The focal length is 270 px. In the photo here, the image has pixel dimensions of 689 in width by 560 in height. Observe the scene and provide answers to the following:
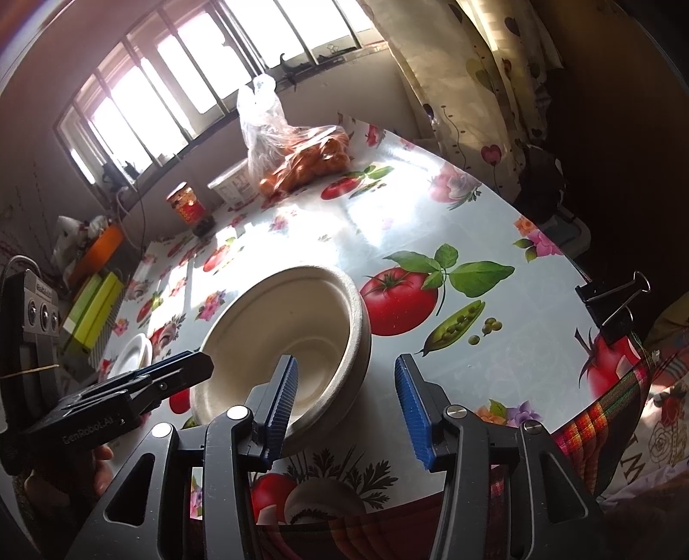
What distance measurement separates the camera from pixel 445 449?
2.59 inches

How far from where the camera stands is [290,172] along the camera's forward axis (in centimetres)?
45.2

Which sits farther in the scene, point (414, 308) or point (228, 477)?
point (414, 308)

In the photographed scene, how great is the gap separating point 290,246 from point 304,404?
22.5 cm

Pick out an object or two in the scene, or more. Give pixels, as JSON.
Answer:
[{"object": "binder clip", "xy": [612, 306]}]

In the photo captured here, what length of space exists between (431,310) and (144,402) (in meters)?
0.195

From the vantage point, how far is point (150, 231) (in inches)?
28.50

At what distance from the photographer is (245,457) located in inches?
2.42

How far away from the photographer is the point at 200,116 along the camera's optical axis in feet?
1.977

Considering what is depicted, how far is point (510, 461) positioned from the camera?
0.060 m

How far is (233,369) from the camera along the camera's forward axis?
18.1 cm

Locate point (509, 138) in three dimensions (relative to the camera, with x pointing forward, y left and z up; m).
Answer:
(0.363, -0.312, 0.290)

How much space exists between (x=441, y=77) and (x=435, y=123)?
10.2 centimetres

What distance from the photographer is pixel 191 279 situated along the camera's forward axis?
0.428 m

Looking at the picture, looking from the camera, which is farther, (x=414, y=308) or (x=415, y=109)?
(x=415, y=109)

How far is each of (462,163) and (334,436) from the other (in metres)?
0.510

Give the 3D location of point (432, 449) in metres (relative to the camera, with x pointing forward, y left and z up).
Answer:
(0.068, -0.027, -0.048)

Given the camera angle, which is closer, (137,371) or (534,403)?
(534,403)
